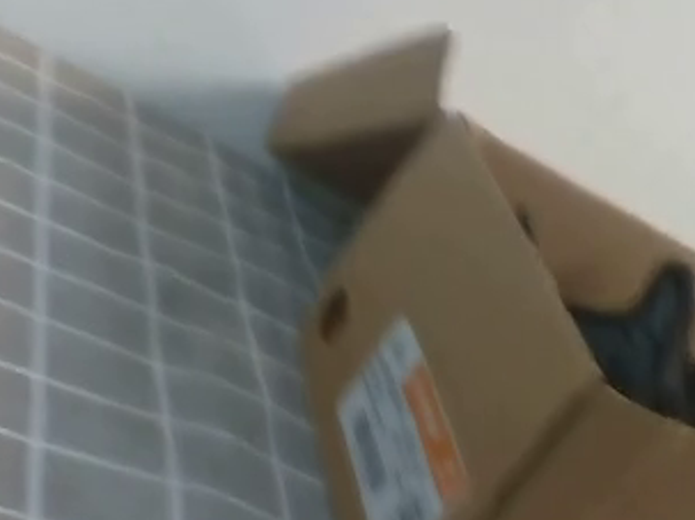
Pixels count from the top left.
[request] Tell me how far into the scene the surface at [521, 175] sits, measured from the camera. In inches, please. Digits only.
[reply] 23.9
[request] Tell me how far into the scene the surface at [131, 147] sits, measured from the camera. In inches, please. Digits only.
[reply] 28.1
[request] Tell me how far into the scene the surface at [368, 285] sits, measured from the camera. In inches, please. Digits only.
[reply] 23.0
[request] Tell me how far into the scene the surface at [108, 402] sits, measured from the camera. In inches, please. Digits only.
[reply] 19.7
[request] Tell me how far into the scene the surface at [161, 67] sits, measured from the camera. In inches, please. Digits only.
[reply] 30.3
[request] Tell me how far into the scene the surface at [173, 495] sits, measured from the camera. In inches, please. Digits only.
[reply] 18.7
